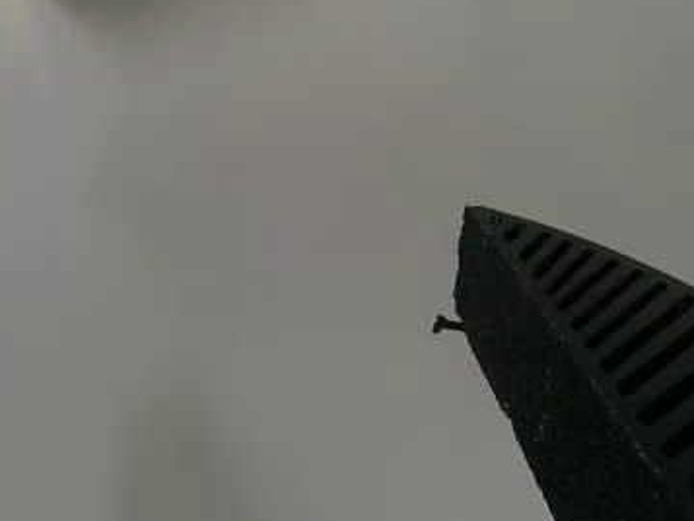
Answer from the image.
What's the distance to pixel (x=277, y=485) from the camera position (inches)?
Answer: 7.4 inches
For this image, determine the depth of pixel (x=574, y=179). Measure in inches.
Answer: 8.3 inches
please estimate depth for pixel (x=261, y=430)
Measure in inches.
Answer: 7.5 inches
